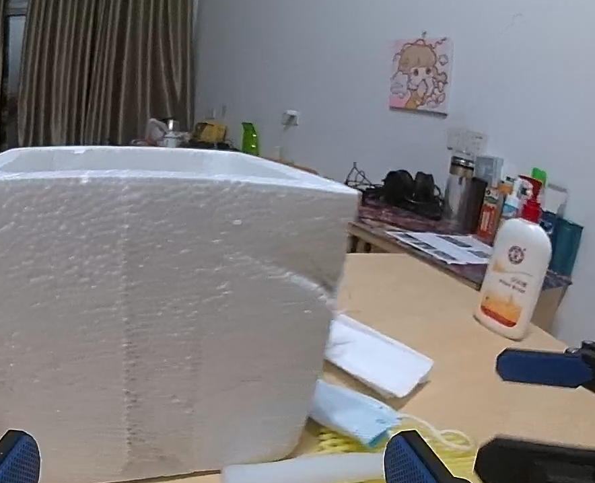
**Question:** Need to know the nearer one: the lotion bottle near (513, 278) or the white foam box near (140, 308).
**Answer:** white foam box

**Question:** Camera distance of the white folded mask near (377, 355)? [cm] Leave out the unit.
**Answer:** 34.2

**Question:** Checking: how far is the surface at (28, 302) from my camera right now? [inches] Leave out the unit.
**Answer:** 5.1

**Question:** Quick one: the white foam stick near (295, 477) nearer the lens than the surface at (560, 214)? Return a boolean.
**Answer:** True

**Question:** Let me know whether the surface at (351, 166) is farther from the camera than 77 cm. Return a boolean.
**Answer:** True

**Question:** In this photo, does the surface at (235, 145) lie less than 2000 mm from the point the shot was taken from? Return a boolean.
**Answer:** False

